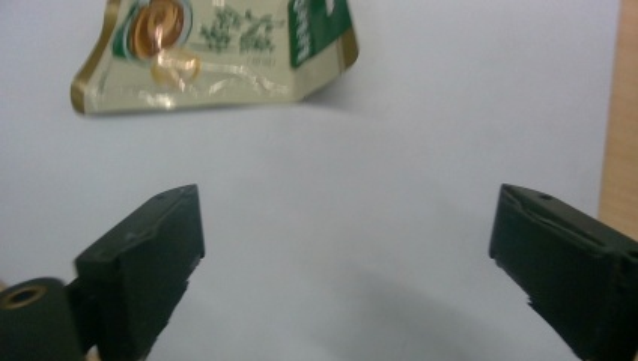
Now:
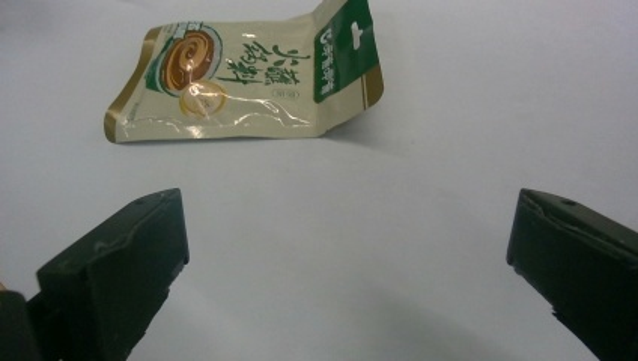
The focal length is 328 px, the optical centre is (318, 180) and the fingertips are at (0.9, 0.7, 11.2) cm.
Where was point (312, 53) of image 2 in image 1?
[286, 17]
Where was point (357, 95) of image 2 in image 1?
[333, 59]
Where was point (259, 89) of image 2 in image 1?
[234, 56]
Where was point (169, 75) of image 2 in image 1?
[137, 42]
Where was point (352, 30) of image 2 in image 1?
out of view
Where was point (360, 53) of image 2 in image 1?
[334, 16]
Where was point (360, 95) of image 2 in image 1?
[336, 59]
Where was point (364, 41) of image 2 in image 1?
[338, 3]
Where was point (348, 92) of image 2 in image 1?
[323, 57]
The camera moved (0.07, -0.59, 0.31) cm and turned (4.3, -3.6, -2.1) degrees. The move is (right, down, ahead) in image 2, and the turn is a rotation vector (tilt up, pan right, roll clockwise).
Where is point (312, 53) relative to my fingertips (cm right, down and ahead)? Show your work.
Same point in image 1: (286, 17)
Lens distortion: small
With the camera's turn undone = (286, 17) rotated by (-4.3, 3.6, 2.1) degrees = (313, 47)
Parallax in y = 47 - 53 = -6 px, too small to triangulate
Depth ≈ 23.7 cm
Right of the camera = (x - centre x) * depth / focal length = (312 - 318) * 23.7 / 328 = -0.4 cm
Down from the camera = (y - centre y) * depth / focal length = (53 - 180) * 23.7 / 328 = -9.2 cm
From the fingertips = (right, down, depth) - fingertips = (-0.4, -9.2, 23.7) - (0.9, 0.7, 11.2) = (-1.3, -9.9, 12.5) cm
If I closed now, would that point be between the fingertips? no
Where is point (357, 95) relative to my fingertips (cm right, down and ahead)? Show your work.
Same point in image 1: (333, 59)
Lens distortion: small
With the camera's turn undone = (333, 59) rotated by (-4.3, 3.6, 2.1) degrees = (357, 87)
Parallax in y = 87 - 95 = -8 px, too small to triangulate
Depth ≈ 18.4 cm
Right of the camera = (x - centre x) * depth / focal length = (357 - 318) * 18.4 / 328 = 2.2 cm
Down from the camera = (y - centre y) * depth / focal length = (95 - 180) * 18.4 / 328 = -4.8 cm
From the fingertips = (right, down, depth) - fingertips = (2.2, -4.8, 18.4) - (0.9, 0.7, 11.2) = (1.3, -5.5, 7.2) cm
If I closed now, would that point be between the fingertips? no
